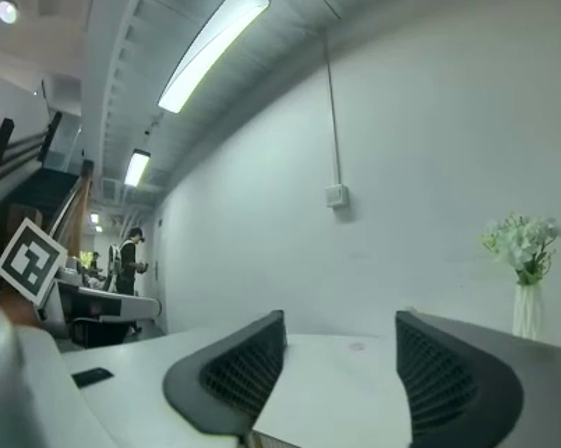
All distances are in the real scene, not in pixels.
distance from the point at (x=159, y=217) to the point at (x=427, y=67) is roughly 468.0 cm
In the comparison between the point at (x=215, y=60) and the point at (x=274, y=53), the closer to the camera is the point at (x=215, y=60).
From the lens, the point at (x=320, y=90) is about 105.6 cm away.
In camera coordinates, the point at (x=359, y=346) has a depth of 63.6 cm.
